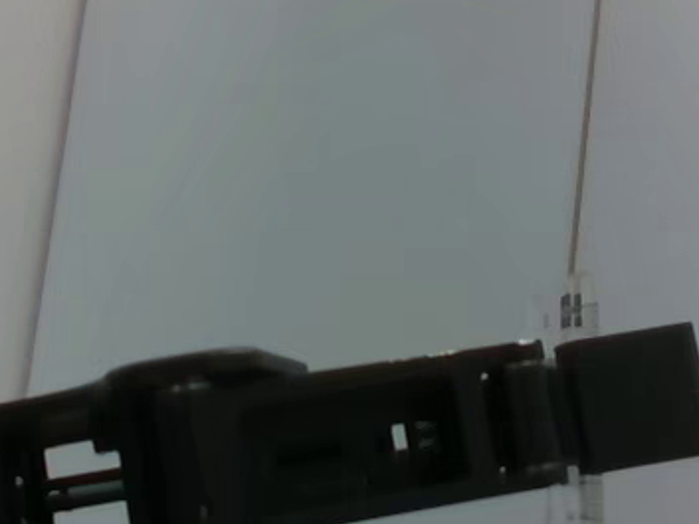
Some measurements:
1. What's the range from the camera to point 262,113, in metres?
The camera sees point 262,113 at a depth of 0.711 m.
2. depth of point 103,289
Measure in metres.
From the viewpoint of this photo, point 103,289 is 0.766 m away.
3. Roughly how far is point 311,91 from point 262,113 in the actual scene, in metres?
As the crow flies, point 311,91 to point 262,113 is 0.038 m.
